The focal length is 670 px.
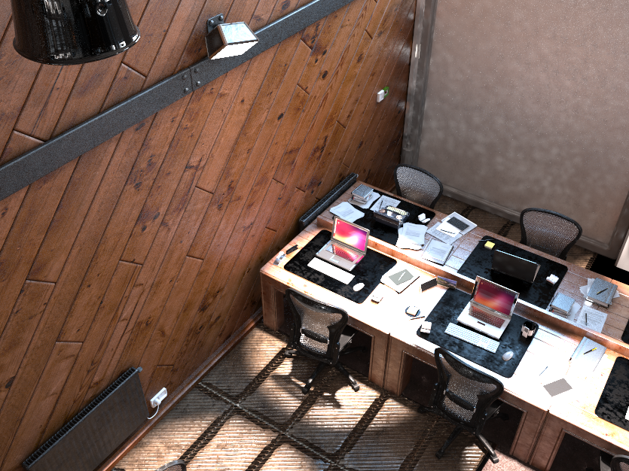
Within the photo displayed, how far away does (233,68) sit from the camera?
4.92 m

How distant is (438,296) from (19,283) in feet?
11.1

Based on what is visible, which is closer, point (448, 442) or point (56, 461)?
point (56, 461)

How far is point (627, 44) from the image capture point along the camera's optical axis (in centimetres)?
611

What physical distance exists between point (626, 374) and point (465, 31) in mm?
3817

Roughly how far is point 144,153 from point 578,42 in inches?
171

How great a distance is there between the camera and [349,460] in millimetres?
5454

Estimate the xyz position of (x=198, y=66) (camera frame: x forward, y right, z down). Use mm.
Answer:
(4523, -776, -1133)

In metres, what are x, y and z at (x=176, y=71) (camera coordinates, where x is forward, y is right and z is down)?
(4.44, -0.90, -1.08)

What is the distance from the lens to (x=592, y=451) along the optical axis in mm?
5489

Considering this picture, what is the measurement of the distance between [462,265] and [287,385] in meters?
1.95

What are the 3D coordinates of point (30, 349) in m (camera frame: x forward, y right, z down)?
(4.27, -1.79, 0.72)

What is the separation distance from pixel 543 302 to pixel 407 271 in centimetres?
123

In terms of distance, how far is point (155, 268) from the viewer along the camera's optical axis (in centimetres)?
503

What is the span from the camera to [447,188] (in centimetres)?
818

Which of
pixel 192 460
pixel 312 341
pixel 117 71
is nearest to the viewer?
pixel 117 71

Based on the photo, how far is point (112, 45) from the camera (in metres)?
2.43

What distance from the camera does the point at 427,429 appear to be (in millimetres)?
5679

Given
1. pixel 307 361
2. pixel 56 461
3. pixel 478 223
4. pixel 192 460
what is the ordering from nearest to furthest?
pixel 56 461, pixel 192 460, pixel 307 361, pixel 478 223

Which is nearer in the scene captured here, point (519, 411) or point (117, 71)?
point (117, 71)

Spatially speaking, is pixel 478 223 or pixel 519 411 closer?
pixel 519 411

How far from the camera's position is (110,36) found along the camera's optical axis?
2415 mm

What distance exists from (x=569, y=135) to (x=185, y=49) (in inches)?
170
